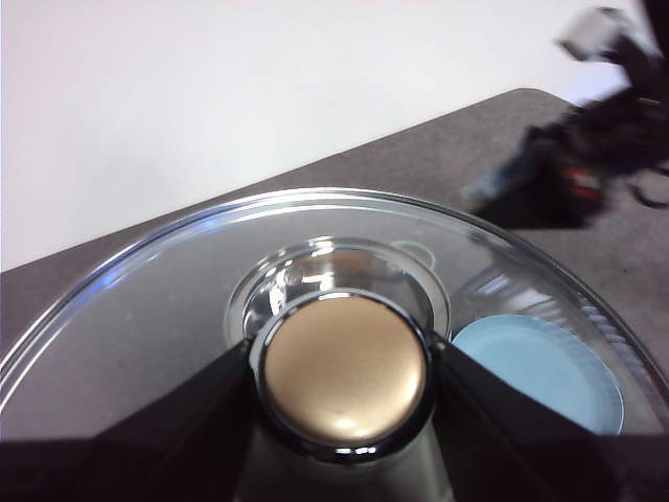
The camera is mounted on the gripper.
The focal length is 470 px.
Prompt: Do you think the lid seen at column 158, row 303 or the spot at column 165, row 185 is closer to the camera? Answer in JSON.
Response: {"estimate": "lid seen at column 158, row 303"}

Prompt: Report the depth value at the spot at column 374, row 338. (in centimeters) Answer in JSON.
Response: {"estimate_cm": 10}

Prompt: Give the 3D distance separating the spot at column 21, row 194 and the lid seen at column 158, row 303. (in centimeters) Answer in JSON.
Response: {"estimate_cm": 69}

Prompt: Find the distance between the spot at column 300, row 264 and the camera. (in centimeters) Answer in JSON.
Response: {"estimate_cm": 19}

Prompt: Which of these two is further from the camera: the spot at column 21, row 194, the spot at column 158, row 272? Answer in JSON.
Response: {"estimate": "spot at column 21, row 194"}

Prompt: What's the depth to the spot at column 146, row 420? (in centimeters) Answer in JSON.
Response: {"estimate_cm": 8}

